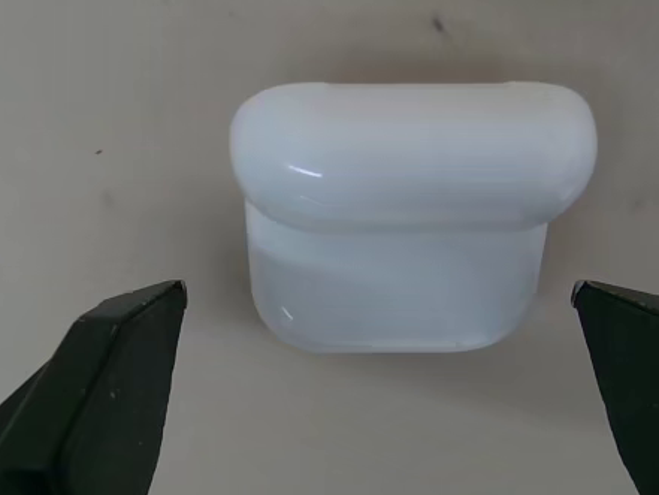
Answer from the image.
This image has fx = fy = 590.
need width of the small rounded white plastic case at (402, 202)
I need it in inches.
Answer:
1.9
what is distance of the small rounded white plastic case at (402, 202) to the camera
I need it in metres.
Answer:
0.080
